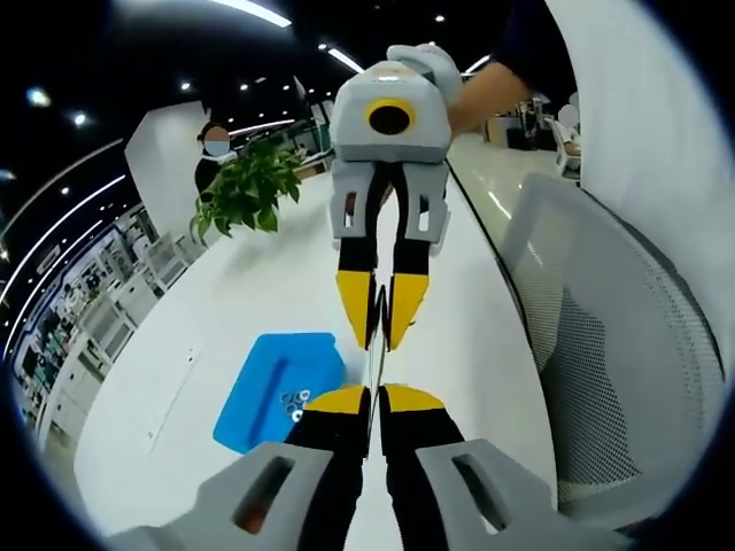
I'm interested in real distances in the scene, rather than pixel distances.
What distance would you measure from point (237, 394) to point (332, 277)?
0.292 metres

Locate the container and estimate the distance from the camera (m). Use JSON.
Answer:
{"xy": [260, 396], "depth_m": 0.268}

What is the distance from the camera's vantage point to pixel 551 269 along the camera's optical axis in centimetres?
27.0

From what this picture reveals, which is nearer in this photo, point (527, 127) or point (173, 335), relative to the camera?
point (173, 335)

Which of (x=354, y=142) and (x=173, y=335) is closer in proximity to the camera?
(x=354, y=142)

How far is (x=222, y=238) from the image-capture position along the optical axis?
3.674 feet

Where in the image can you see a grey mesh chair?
[597, 346]

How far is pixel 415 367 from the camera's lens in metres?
0.266

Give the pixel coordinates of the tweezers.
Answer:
(373,346)

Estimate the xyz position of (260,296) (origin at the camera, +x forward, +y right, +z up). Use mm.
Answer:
(497, -249, -45)

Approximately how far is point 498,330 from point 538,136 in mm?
5565

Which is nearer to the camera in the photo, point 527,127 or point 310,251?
point 310,251

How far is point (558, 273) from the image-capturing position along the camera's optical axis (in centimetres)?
25.4

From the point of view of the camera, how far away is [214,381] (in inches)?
12.57

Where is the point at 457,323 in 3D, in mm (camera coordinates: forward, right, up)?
(300, 111, -61)

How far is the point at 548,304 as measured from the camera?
26.7 centimetres

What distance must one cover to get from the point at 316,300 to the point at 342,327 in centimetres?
9.9

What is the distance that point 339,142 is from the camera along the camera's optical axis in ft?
0.450

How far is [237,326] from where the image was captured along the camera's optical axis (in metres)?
0.430

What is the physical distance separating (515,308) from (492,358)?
88 mm
